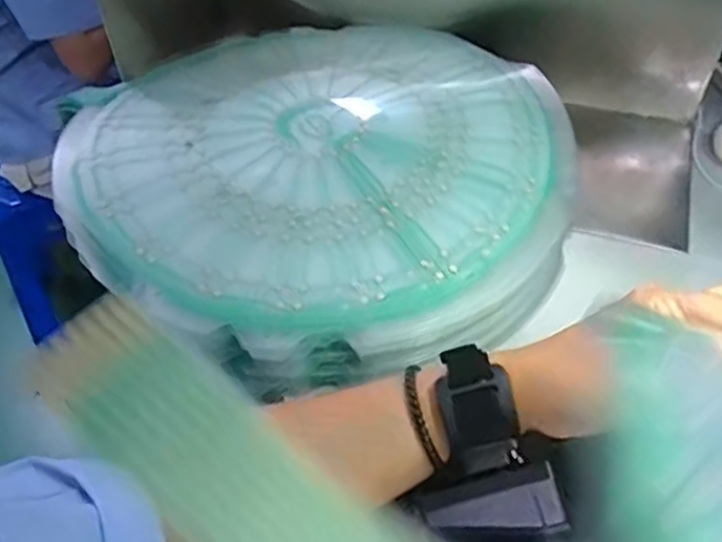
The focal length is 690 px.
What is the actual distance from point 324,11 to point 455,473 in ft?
1.532

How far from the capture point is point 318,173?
47.3 cm

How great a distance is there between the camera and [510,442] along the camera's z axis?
1.087 ft

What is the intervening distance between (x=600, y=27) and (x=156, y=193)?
1.296ft

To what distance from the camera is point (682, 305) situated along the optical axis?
314 millimetres

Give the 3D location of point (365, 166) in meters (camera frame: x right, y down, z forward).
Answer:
(0.003, -0.073, 0.479)

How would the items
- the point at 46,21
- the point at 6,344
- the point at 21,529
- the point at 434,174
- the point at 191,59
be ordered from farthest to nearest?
the point at 6,344
the point at 46,21
the point at 191,59
the point at 434,174
the point at 21,529

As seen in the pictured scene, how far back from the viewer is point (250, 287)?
16.48 inches

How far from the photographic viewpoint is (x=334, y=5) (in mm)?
634

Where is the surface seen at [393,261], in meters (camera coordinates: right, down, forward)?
(0.020, -0.006, 0.436)

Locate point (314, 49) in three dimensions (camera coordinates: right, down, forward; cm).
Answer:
(-4.1, -19.5, 60.8)

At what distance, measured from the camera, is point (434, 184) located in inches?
18.58

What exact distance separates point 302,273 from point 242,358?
0.063 m

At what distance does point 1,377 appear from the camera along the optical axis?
1.632m

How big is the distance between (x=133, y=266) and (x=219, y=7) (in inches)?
12.65

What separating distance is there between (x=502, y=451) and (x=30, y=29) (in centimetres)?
98.0

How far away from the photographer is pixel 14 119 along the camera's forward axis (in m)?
1.129

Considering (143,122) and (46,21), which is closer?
(143,122)

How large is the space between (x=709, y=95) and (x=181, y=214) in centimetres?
48.7

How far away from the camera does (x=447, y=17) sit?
598 millimetres

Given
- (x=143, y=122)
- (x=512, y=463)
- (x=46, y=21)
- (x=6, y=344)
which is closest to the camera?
(x=512, y=463)

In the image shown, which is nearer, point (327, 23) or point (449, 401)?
point (449, 401)

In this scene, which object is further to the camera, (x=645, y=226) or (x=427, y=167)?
(x=645, y=226)
